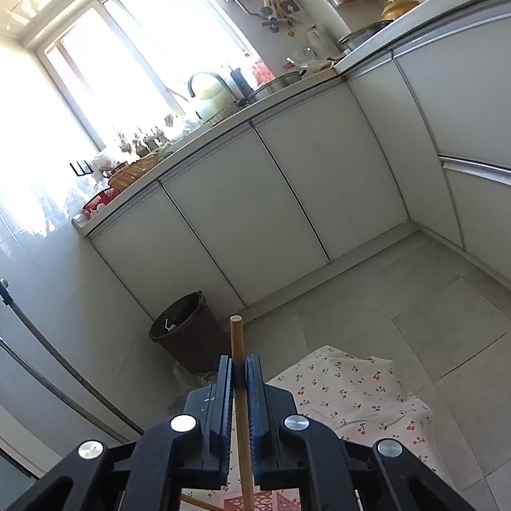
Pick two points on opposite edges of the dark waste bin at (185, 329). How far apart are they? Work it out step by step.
True size ≈ 22.0 cm
Opposite edges: (174, 358), (212, 313)
Apparent size = sqrt((212 - 174)^2 + (358 - 313)^2) = 59 px
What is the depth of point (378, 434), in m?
0.366
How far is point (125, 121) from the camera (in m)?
1.479
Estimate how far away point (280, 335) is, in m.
1.170
